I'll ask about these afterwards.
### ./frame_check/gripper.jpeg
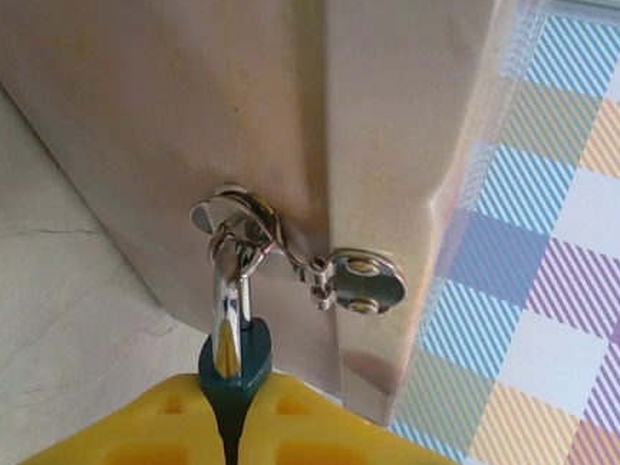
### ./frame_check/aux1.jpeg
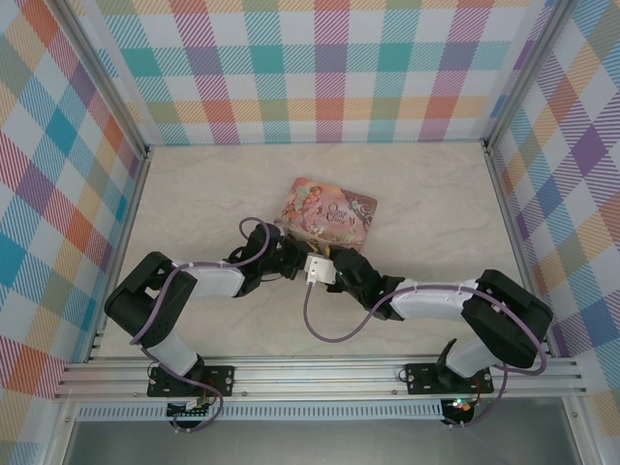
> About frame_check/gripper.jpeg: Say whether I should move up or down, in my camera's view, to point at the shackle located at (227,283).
up
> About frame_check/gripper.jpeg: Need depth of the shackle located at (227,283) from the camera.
3.3 inches
